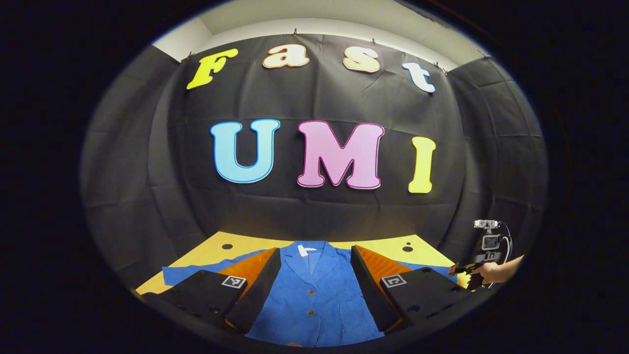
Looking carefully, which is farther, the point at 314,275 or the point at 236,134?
the point at 236,134

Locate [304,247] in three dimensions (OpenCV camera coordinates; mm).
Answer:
(-39, 314, 608)

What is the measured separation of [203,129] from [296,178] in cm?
54.9

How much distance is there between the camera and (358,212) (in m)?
0.660

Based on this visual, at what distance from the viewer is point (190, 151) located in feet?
2.035

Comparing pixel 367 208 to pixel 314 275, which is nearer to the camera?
pixel 314 275

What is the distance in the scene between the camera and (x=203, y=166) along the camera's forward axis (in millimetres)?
638

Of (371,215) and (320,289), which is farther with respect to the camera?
(371,215)

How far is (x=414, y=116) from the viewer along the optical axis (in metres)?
0.551

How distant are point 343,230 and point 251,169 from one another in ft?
1.708

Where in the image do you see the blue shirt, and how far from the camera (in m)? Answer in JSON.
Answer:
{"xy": [314, 300], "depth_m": 0.300}

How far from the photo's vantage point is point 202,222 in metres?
0.720

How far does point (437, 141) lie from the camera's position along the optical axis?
572mm

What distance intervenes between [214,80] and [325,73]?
22.80 inches

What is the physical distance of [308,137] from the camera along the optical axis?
0.592 m

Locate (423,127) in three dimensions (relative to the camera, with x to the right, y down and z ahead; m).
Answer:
(0.514, -0.288, 0.560)

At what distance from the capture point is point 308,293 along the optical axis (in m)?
0.328

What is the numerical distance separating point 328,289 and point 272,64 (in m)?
1.021

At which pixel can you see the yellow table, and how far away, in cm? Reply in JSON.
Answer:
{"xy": [236, 244], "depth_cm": 61.8}
